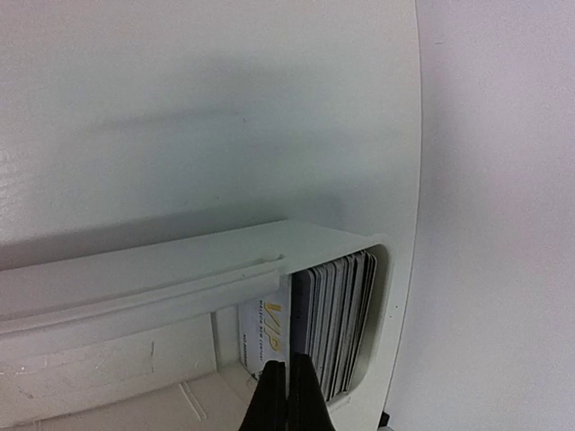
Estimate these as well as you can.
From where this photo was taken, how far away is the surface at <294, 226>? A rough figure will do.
159mm
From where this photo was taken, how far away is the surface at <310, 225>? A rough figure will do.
162mm
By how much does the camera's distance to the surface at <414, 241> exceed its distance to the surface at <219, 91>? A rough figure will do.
150mm
